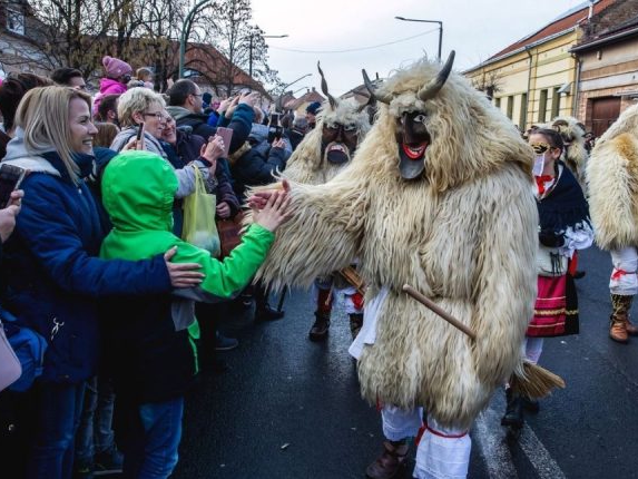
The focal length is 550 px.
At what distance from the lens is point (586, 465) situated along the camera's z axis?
125 inches

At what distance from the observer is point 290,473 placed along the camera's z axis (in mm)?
3120

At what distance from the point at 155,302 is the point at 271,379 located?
229 cm

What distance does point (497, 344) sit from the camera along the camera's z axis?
7.79 feet

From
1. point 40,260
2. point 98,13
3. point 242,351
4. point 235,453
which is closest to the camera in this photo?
point 40,260

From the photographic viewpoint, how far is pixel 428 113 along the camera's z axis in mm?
2498

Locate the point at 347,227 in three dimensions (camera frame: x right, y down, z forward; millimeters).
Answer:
(140, -56, 2659)

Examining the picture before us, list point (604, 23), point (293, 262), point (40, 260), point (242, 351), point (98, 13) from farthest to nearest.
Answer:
point (604, 23) → point (98, 13) → point (242, 351) → point (293, 262) → point (40, 260)

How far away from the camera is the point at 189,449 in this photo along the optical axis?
3.38 metres

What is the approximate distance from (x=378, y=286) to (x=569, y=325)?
5.61ft

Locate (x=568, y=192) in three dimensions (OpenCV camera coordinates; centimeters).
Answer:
(165, -31, 360)

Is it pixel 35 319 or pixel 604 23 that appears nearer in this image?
pixel 35 319

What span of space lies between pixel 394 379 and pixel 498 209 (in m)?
0.91

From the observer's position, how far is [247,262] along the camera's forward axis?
7.30ft

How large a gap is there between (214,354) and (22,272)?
2565 mm

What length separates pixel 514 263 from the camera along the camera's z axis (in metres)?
2.44

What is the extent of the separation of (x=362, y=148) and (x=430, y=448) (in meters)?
1.51

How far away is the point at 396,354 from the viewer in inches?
101

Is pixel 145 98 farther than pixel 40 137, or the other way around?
pixel 145 98

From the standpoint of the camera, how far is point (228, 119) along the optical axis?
4973 mm

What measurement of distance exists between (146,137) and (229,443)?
1.93 meters

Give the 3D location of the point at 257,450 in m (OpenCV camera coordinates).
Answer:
(-0.37, 1.27, 3.36)
